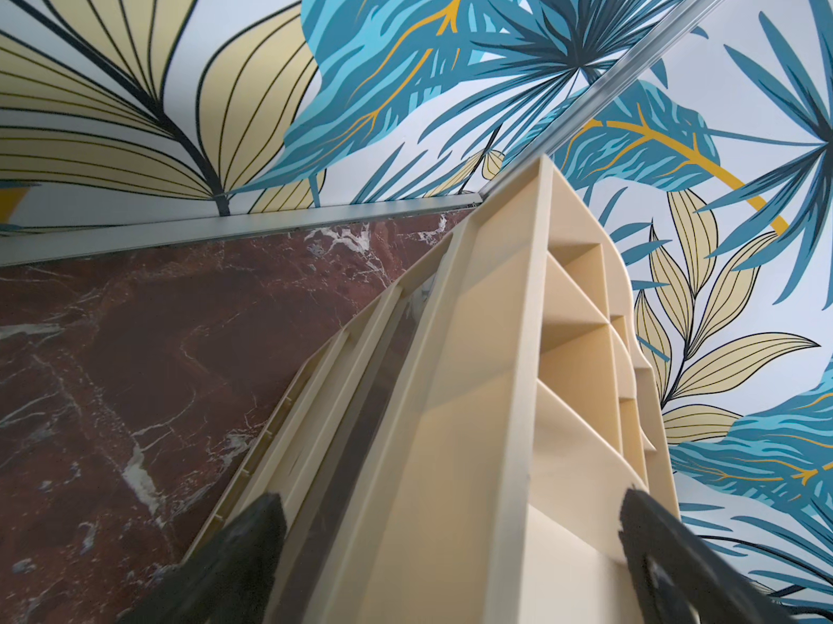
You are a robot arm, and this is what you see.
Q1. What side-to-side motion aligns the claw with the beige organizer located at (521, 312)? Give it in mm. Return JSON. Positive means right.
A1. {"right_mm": 20}

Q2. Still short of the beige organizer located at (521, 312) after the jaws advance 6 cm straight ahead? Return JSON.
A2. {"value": false}

